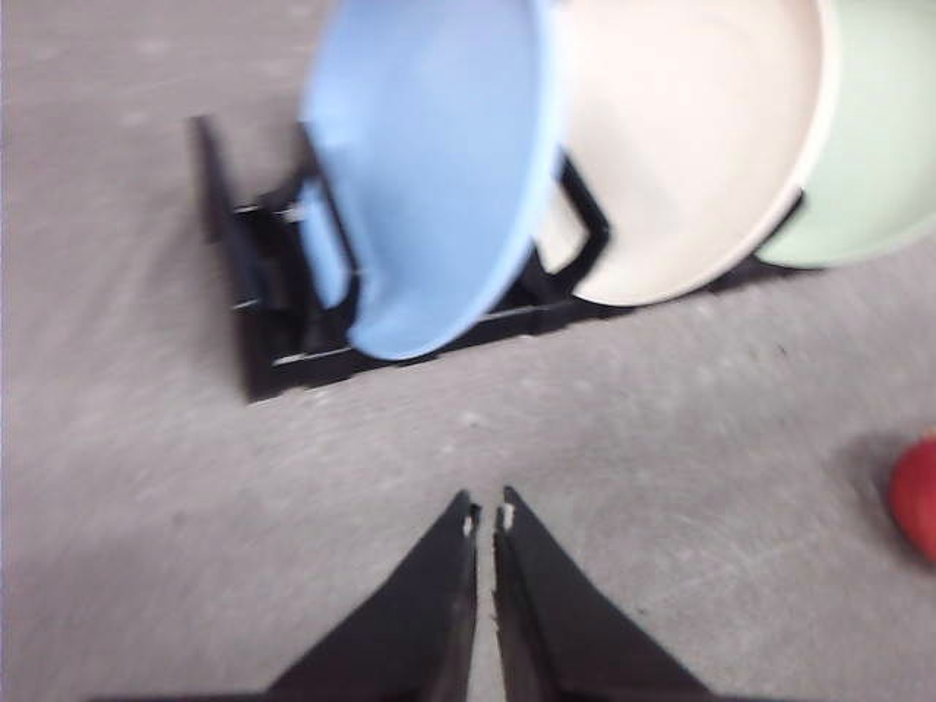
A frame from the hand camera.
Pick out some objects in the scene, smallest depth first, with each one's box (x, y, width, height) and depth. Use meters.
1. blue plate: [301, 0, 259, 360]; 0.323 m
2. black dish rack: [192, 117, 608, 284]; 0.338 m
3. white plate: [538, 0, 301, 306]; 0.363 m
4. light green plate: [758, 0, 178, 268]; 0.424 m

